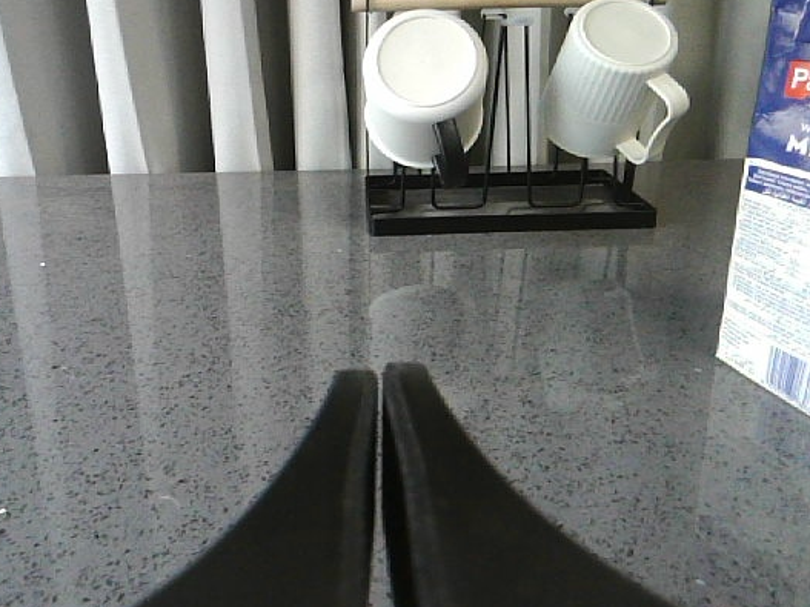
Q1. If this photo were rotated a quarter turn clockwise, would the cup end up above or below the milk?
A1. above

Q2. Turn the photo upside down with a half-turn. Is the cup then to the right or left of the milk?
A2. right

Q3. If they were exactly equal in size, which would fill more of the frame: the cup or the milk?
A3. the milk

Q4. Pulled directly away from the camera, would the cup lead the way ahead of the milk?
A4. yes

